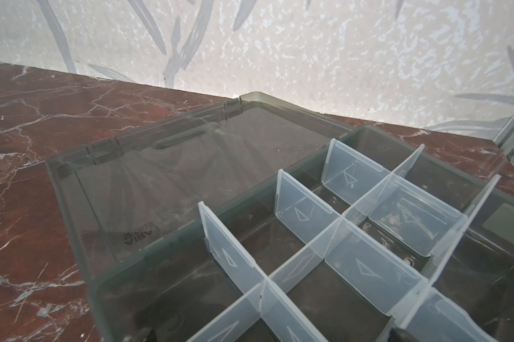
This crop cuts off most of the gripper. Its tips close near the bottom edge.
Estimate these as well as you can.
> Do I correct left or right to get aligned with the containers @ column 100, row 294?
left
